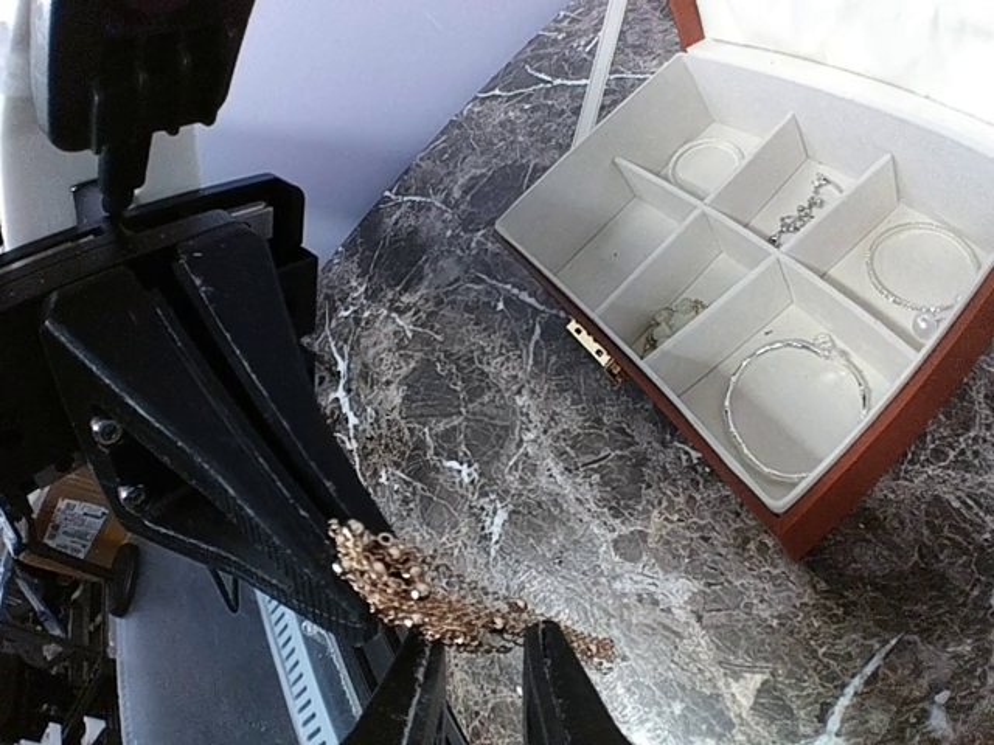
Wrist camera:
If this image were spun half a turn, would the gripper appear right of the mixed jewelry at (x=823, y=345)? Answer in JSON. Answer: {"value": "yes"}
With the camera held level facing south, which way from centre lies the mixed jewelry, west or east? Answer in JSON. Answer: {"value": "west"}
